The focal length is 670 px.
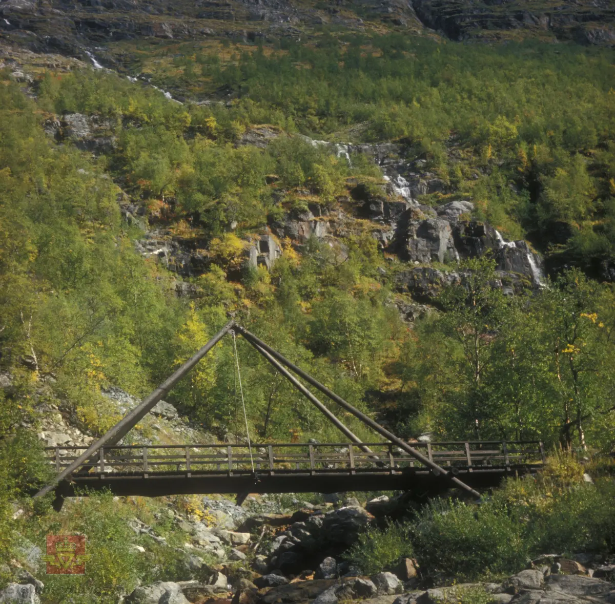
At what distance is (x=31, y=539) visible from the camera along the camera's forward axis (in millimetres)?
21266

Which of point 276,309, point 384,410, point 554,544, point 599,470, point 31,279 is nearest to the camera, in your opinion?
point 554,544

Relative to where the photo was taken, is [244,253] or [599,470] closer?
[599,470]

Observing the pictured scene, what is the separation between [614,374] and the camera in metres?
33.0

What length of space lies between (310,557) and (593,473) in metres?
11.5

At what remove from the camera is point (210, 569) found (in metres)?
25.0

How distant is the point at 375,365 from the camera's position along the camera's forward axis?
60.5 meters

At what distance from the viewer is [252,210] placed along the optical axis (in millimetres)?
79875

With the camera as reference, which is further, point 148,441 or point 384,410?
point 384,410

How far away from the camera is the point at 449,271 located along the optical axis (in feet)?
262

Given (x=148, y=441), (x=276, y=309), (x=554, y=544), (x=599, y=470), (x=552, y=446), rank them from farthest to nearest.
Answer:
(x=276, y=309) → (x=148, y=441) → (x=552, y=446) → (x=599, y=470) → (x=554, y=544)

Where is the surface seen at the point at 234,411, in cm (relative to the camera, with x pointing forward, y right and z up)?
(4588, -498, -754)

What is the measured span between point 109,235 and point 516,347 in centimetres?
4363

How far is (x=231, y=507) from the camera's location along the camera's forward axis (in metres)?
34.5

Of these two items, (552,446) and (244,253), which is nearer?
(552,446)

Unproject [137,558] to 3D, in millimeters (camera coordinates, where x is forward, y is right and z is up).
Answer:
(24172, -6152, -9279)

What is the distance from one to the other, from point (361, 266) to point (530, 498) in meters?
56.3

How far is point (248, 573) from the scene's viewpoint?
25.6 metres

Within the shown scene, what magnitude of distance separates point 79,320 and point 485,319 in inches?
986

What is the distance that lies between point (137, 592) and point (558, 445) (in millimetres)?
18879

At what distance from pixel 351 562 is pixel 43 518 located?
11063mm

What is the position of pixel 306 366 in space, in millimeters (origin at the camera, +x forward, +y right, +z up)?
(52156, -60, -5045)

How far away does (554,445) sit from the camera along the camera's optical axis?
94.1ft
